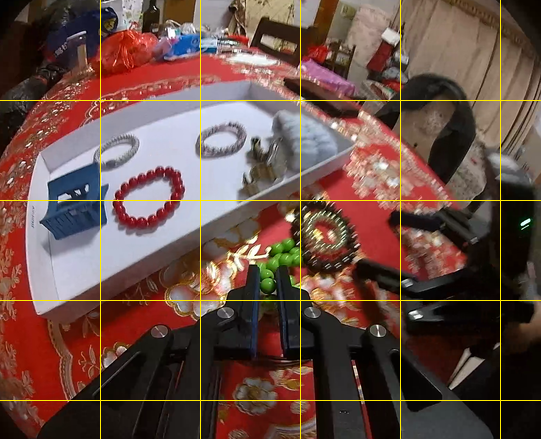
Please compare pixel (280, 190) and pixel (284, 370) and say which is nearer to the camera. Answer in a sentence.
Weighing pixel (280, 190) against pixel (284, 370) for camera distance, the nearer is pixel (284, 370).
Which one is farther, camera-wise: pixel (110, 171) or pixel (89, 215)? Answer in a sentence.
Of pixel (110, 171) and pixel (89, 215), the more remote from the camera is pixel (110, 171).
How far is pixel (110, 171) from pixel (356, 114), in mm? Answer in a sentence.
distance from pixel (110, 171) to pixel (356, 114) is roughly 430 millimeters
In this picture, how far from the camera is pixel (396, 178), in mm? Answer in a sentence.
Measured from the camera, pixel (396, 178) is 273 millimeters away.
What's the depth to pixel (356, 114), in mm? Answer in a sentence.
The depth of pixel (356, 114) is 375 millimeters.
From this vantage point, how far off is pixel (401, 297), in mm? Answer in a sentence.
From the viewpoint of this photo, pixel (401, 297) is 124 millimeters away.
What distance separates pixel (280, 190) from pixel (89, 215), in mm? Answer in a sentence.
The Euclidean distance from pixel (280, 190) to pixel (89, 215) measures 161 millimeters.
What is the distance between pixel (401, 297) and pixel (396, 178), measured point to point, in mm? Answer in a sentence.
The 3D distance between pixel (401, 297) and pixel (396, 178) comes to 211 millimeters.
